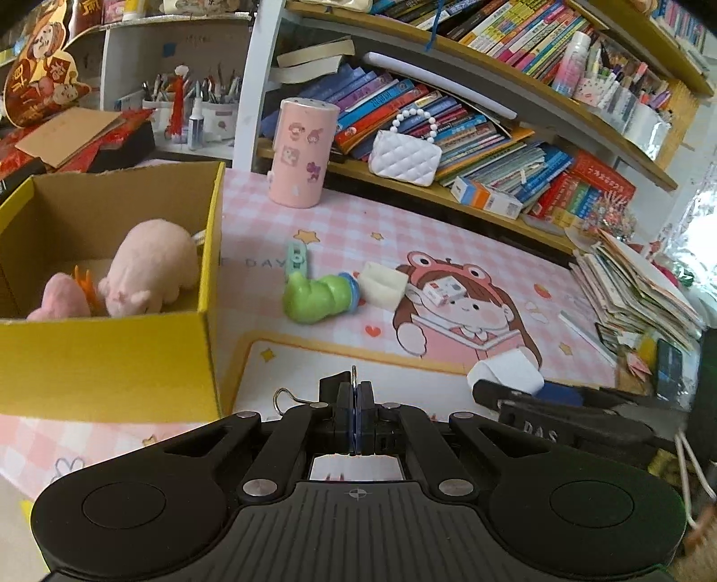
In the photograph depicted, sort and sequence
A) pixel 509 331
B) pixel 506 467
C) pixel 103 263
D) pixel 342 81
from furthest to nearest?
1. pixel 342 81
2. pixel 509 331
3. pixel 103 263
4. pixel 506 467

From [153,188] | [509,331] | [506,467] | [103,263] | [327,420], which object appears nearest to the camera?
[506,467]

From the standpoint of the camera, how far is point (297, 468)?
0.224 feet

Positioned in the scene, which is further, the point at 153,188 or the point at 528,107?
the point at 528,107

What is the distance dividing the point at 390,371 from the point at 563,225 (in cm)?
70.2

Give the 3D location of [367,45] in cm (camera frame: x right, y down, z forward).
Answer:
(1.5, -50.8, 49.7)

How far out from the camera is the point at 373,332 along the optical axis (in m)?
0.348

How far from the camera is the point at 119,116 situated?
1.480ft

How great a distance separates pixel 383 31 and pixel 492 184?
0.385 metres

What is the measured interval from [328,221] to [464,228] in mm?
302

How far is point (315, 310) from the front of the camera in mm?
311

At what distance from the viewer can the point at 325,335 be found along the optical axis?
327mm

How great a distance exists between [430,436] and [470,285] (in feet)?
1.382

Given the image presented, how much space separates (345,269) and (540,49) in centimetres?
59.1

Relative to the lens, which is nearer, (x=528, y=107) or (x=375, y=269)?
(x=375, y=269)

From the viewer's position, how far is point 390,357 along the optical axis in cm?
33.0

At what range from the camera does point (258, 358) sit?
0.940 feet

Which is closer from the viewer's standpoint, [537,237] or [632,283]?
[632,283]

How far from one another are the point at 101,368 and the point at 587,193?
37.74 inches

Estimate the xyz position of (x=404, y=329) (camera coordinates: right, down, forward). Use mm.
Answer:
(49, 22, 364)

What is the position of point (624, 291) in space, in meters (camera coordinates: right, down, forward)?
(0.485, -0.033, 0.469)

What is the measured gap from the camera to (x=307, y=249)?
0.426 metres

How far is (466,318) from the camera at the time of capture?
16.15 inches
